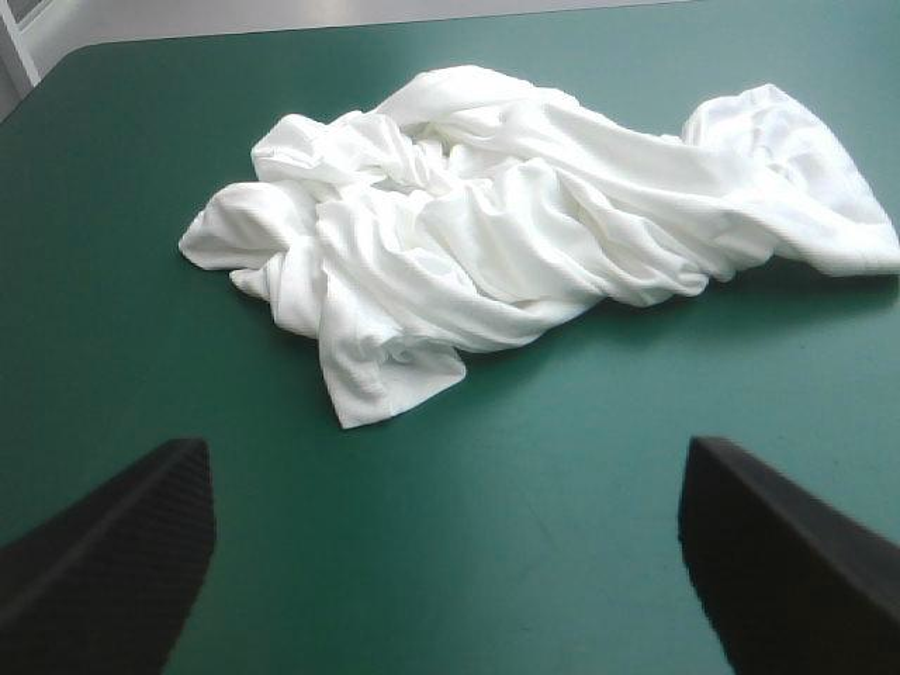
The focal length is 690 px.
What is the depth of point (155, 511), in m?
0.098
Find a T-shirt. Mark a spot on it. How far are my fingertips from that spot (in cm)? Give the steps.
Where the fingertips would meet: pixel (453, 485), depth ~ 12.0 cm
T-shirt: pixel (535, 227), depth ~ 33.2 cm
Ahead = object depth - fingertip depth = 33.2 - 12.0 = 21.2 cm
Right of the fingertips ~ 4.2 cm
Down from the fingertips ~ -6.8 cm
Distance = sqrt(ahead**2 + right**2 + down**2) = sqrt(21.2**2 + 4.2**2 + (-6.8)**2) = 22.7 cm
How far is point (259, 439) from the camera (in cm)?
28.8
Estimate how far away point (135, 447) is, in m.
0.289
